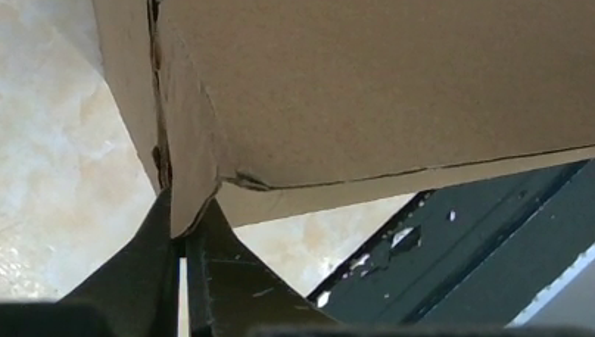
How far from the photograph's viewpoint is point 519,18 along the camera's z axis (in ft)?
0.477

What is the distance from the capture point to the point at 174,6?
134 millimetres

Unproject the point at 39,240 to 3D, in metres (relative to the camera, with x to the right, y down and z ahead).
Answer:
(-0.139, 0.039, 0.328)

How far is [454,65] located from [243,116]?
0.149 feet

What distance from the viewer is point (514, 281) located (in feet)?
1.471

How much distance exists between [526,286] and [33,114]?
0.333m

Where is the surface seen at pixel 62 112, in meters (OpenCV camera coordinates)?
(-0.120, -0.028, 0.311)

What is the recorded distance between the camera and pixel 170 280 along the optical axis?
0.094 m

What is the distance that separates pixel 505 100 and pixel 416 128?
0.068 ft

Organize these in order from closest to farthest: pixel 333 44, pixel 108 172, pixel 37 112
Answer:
pixel 333 44, pixel 37 112, pixel 108 172

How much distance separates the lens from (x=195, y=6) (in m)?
0.135

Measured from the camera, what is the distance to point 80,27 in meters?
0.300

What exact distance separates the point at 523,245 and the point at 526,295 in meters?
0.038

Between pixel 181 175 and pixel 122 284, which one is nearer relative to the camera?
pixel 122 284

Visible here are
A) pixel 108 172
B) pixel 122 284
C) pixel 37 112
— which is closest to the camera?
pixel 122 284

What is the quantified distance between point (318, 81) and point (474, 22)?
0.042 metres

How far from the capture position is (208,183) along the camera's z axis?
0.110 metres

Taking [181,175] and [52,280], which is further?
[52,280]

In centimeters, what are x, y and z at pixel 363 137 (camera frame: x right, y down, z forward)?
(1.1, -0.6, 11.3)

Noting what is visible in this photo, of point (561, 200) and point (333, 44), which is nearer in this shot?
point (333, 44)

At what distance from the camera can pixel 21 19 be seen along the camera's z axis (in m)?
0.288

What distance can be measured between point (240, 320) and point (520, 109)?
0.073 m

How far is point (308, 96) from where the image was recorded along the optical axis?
119 mm
